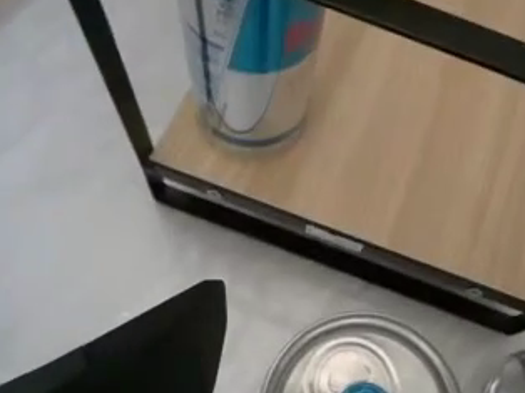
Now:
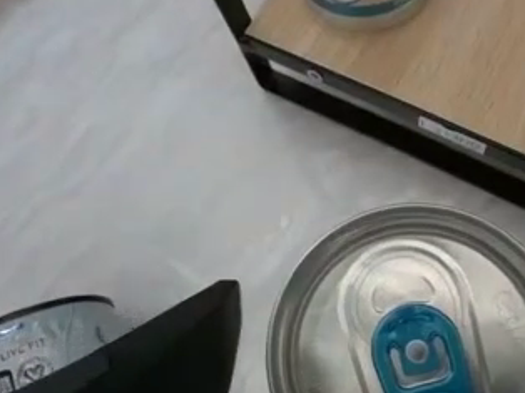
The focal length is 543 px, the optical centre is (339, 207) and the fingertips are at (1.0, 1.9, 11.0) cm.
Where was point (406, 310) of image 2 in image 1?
[356, 387]
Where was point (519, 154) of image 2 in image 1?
[390, 252]
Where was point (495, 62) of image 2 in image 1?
[361, 181]
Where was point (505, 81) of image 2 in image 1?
[371, 195]
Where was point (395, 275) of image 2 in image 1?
[346, 363]
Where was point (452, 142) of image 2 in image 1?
[333, 244]
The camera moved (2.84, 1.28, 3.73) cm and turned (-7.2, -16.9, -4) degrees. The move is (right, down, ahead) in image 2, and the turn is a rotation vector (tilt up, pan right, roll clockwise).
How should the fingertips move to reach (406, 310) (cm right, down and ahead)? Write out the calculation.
Match in image 1: (356, 387)
Lens distortion: small
Without the rotation = (356, 387) rotated by (7.2, 16.9, 4) degrees = (508, 327)
Disparity in x = 508 - 406 = 102 px
Pixels from centre = 508 - 339 = 169 px
Depth = (focal length · move right - pixels from centre · move ahead) / disparity = (543 · 2.84 - 169 · 3.73) / 102 = (1542.12 - 630.37) / 102 = 911.75 / 102 = 8.9 cm
Right of the camera = (x - centre x) · depth / focal length = (406 - 339) · 8.9 / 543 = 1.1 cm
Down from the camera = (y - centre y) · depth / focal length = (310 - 207) · 8.9 / 543 = 1.7 cm
Offset = (right, down, depth) - fingertips = (1.1, 1.7, 8.9) - (1.0, 1.9, 11.0) = (0.1, -0.2, -2.1) cm
Between the fingers? yes
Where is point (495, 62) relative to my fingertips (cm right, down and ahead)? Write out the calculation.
Match in image 1: (361, 181)
Lens distortion: small
Without the rotation = (361, 181) rotated by (7.2, 16.9, 4) degrees = (534, 115)
Disparity in y = 115 - 62 = 53 px
Pixels from centre = 115 - 207 = -92 px
Depth = (focal length · move down - pixels from centre · move ahead) / disparity = (543 · 1.28 - (-92) · 3.73) / 53 = (695.04 - (-343.16)) / 53 = 1038.2 / 53 = 19.6 cm
Right of the camera = (x - centre x) · depth / focal length = (495 - 339) · 19.6 / 543 = 5.6 cm
Down from the camera = (y - centre y) · depth / focal length = (62 - 207) · 19.6 / 543 = -5.2 cm
Offset = (right, down, depth) - fingertips = (5.6, -5.2, 19.6) - (1.0, 1.9, 11.0) = (4.6, -7.1, 8.6) cm
Between the fingers? no
